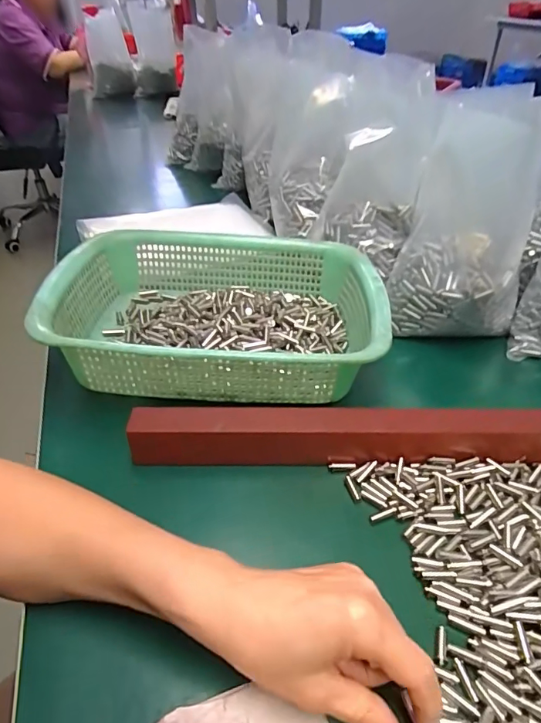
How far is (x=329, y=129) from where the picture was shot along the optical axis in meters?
0.619

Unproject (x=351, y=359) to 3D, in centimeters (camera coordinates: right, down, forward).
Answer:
(6.1, -0.1, 34.9)

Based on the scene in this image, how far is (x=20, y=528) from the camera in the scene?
0.838 feet

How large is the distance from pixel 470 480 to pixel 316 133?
0.498 meters

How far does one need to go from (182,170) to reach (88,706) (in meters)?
0.912

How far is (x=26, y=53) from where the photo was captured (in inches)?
70.05

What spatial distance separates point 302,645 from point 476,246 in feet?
1.386

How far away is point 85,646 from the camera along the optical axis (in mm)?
256

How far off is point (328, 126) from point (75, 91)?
166.9cm

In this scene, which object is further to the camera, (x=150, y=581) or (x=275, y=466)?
(x=275, y=466)

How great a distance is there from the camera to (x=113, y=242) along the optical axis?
50.1 centimetres

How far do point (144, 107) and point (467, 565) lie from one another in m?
1.457

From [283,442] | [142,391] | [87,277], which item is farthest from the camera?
[87,277]

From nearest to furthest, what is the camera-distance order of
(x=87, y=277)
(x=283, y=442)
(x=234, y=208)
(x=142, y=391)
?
(x=283, y=442) → (x=142, y=391) → (x=87, y=277) → (x=234, y=208)

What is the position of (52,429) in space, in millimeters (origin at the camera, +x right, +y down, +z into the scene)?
(-175, 55, 376)

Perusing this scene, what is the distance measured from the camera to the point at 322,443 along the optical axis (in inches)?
13.64

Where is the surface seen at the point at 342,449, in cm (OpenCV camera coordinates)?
(5.5, 6.8, 35.3)

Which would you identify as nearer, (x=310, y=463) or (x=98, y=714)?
(x=98, y=714)

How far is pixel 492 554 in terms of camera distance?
29.6 cm

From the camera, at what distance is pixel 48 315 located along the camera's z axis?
1.254 feet

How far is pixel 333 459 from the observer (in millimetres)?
359

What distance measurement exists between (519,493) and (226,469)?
218 millimetres

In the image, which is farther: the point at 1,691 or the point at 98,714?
the point at 1,691
